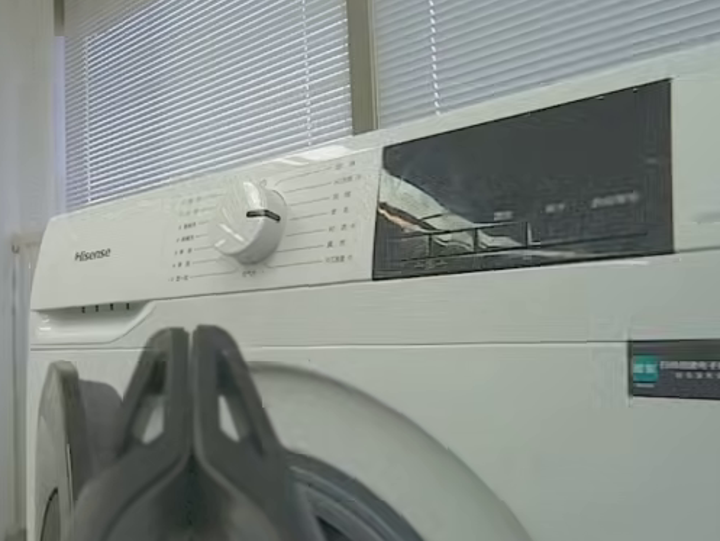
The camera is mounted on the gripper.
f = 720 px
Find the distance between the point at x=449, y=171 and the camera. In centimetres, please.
39.3 centimetres
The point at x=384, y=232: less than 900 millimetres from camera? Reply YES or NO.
YES
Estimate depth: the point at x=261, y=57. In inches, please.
57.7 inches
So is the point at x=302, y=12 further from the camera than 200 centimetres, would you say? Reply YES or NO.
NO
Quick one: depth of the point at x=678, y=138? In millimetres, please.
340 millimetres
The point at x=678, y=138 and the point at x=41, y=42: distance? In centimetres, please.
179.1 centimetres
